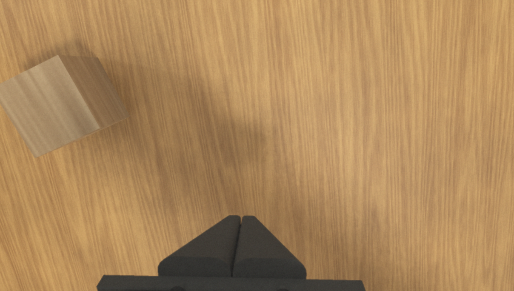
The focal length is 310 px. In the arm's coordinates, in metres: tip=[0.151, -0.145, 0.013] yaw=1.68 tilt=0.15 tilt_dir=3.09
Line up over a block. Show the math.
Block: at (61, 102)
Going straight down, the gripper lands at: (245, 176)
Offset right in the picture ≈ -0.095 m
Offset up in the picture ≈ 0.055 m
Picture right, in the arm's axes = (cos(yaw), sin(yaw)) = (cos(1.68), sin(1.68)) = (-0.109, 0.994)
Picture up, in the arm's axes = (-sin(yaw), cos(yaw)) = (-0.994, -0.109)
Move = offset right × picture right + offset up × picture up = -0.095 × (-0.109, 0.994) + 0.055 × (-0.994, -0.109) = (-0.044, -0.100) m
New position = tip + move = (0.151, -0.145) + (-0.044, -0.100) = (0.107, -0.245) m
Distance to move = √((-0.044)² + (-0.100)²) = 0.109 m
Lined up to begin with (within 0.02 m)? 0.109 ≥ 0.02, so no
